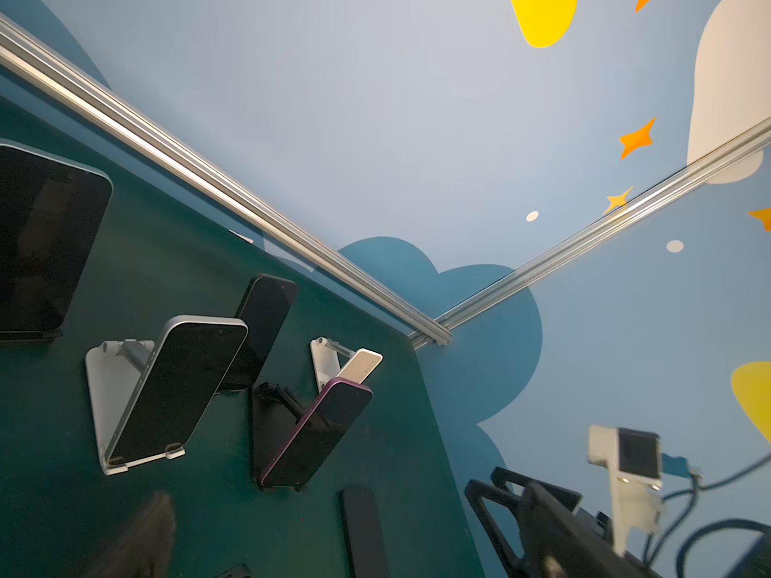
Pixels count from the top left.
Q1. What is the remaining forward travel for the fingers to reach the purple-edged phone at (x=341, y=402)?
A1. 8.8 inches.

